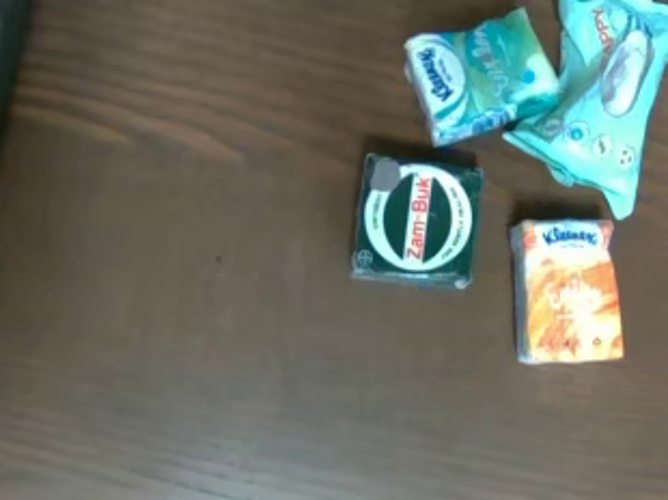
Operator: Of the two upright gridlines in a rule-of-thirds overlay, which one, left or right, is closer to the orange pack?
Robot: right
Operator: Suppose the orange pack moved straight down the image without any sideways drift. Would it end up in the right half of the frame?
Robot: yes
